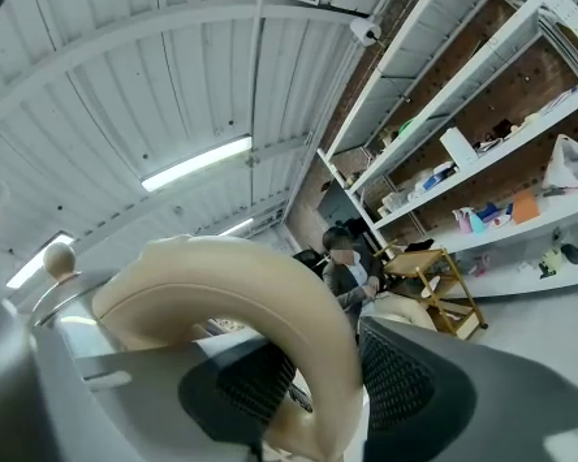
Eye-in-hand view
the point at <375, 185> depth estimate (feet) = 7.2
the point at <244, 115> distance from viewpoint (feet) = 6.8
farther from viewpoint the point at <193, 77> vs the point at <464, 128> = point at <193, 77>
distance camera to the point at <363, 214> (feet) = 5.8
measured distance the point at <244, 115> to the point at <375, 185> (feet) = 5.7
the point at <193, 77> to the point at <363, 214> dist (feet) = 6.4
